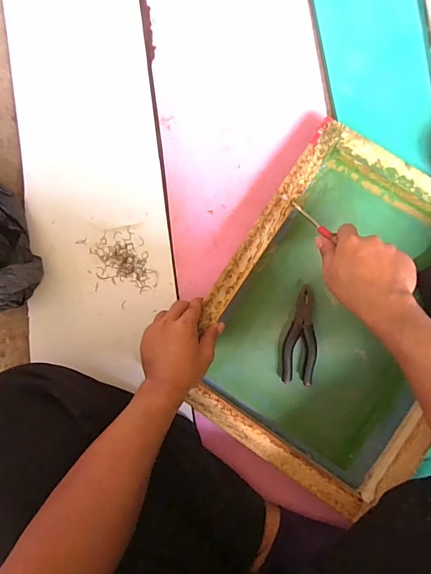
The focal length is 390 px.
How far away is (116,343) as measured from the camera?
1.947 ft

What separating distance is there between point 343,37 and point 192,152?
0.299m

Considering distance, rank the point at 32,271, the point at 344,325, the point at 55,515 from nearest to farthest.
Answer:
the point at 55,515, the point at 32,271, the point at 344,325

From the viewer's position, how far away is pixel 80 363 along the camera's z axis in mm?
589

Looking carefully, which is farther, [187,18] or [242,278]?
[187,18]

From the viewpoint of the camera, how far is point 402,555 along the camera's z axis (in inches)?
16.88

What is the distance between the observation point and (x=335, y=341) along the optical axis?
0.591 metres

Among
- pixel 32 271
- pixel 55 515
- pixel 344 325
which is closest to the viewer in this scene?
pixel 55 515

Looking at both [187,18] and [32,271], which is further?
[187,18]

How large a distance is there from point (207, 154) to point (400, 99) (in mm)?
311

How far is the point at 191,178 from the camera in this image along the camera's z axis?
61.1 cm

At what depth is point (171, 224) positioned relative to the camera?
0.608 meters

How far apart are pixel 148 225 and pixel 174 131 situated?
157mm

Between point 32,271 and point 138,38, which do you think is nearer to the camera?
point 32,271

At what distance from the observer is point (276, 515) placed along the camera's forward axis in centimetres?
52.8

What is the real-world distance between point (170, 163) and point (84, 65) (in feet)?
0.751

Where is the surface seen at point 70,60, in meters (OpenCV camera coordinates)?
(-0.245, -0.380, 0.631)

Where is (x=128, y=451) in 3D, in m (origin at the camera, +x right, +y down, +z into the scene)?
(-0.094, 0.175, 0.407)

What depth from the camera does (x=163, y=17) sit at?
2.056 feet

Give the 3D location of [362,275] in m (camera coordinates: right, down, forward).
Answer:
(0.170, -0.014, 0.459)

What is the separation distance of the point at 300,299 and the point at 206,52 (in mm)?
433

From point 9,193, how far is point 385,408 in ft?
2.143

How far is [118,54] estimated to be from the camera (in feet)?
2.069
